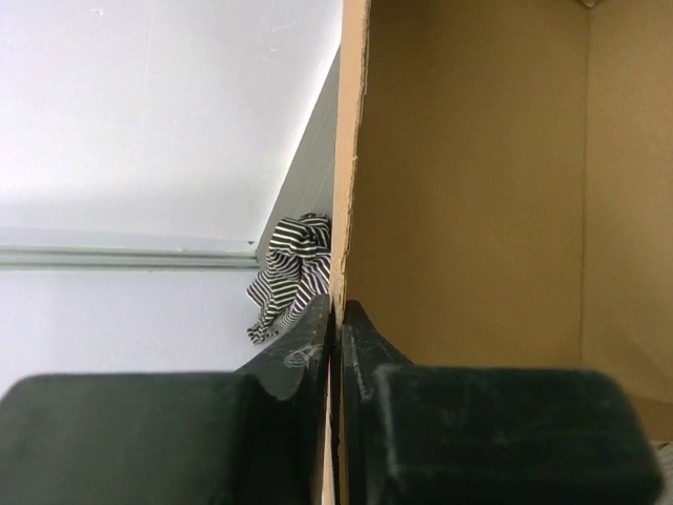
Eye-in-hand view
Depth of pixel 424,146 from the viewer, in centimeters? Roughly is fine. Digits only.
=> 22
Depth of pixel 129,257 from the viewer, in centimeters? Roughly is fine. Digits only.
=> 75
Depth of pixel 156,123 from the viewer, in centimeters? Roughly is fine. Digits only.
=> 60
